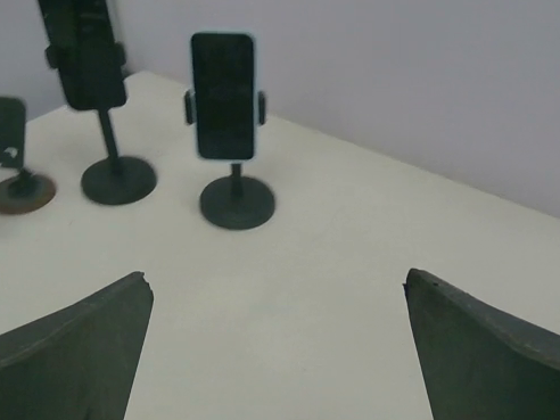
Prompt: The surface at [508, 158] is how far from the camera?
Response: 0.674 meters

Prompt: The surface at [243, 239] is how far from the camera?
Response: 0.606 meters

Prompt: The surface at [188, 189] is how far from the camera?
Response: 0.683 meters

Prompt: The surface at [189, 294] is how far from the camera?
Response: 0.530 meters

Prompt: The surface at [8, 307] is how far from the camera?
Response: 0.504 meters

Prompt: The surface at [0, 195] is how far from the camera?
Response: 0.641 meters

